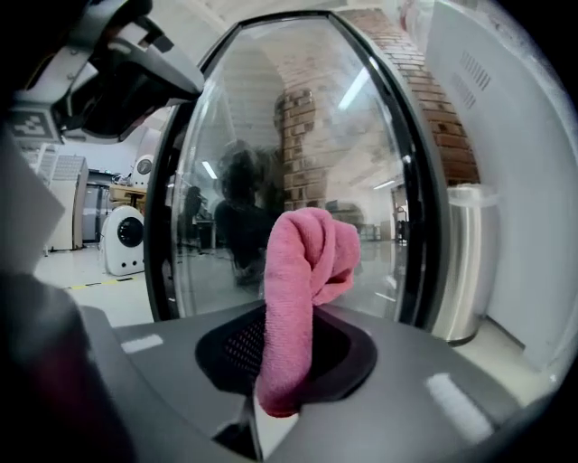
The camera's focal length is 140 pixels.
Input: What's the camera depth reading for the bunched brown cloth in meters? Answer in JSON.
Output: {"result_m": null}
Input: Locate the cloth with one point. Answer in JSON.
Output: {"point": [303, 272]}
